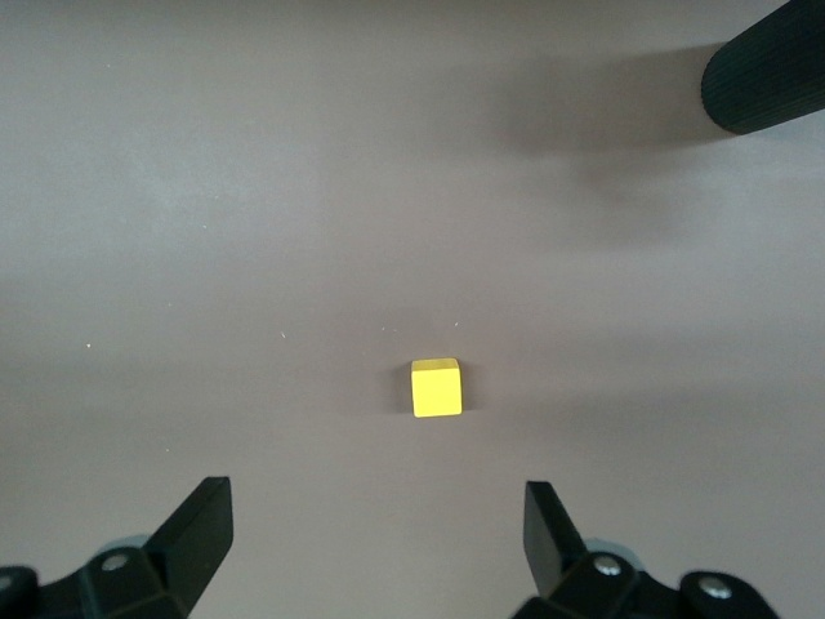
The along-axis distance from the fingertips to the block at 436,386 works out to 33.7cm.
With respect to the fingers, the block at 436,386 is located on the right.
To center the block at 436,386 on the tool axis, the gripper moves 3.5cm right and 5.5cm down.
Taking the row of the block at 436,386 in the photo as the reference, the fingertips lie below it.
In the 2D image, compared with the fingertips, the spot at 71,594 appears lower.
